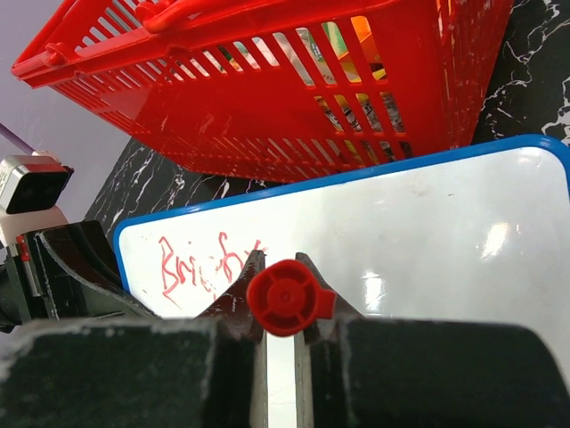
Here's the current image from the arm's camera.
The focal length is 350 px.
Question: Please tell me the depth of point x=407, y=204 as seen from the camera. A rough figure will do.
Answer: 0.18 m.

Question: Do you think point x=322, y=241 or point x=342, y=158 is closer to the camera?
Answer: Point x=322, y=241.

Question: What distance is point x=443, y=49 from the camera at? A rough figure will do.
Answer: 0.17 m.

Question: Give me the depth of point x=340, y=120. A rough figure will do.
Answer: 0.23 m.

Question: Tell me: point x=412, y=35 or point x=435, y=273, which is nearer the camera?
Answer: Point x=412, y=35.

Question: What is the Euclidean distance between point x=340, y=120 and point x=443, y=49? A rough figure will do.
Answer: 0.08 m.

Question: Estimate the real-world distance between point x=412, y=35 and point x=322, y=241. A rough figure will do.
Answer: 0.11 m.

